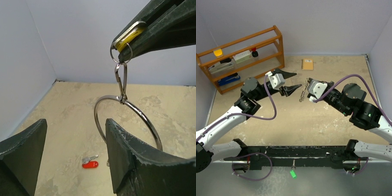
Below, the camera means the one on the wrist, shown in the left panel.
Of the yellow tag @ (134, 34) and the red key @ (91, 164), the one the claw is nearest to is the yellow tag.
